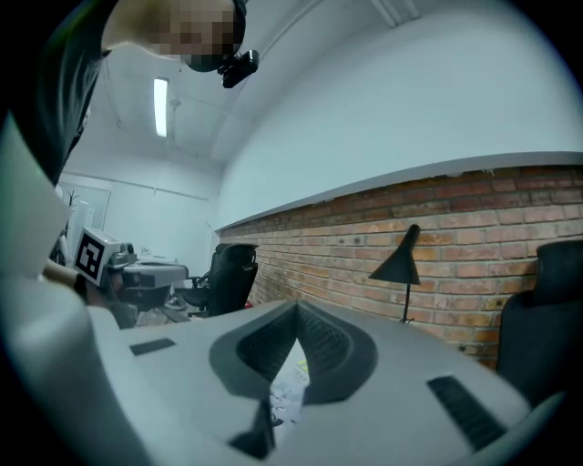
Of the point at (x=269, y=187) and the point at (x=391, y=193), which has the smaller depth?
the point at (x=391, y=193)
Is the point at (x=361, y=113) more distant from the camera than 40 cm? Write 1 for yes and 0 for no.
1
Report the depth value at the point at (x=220, y=269).
70.3 cm
Would you say the point at (x=310, y=106) or the point at (x=185, y=158) is farther from the camera?
the point at (x=185, y=158)
How far into the scene is the point at (x=373, y=255), counting from the camera?
55.6 cm
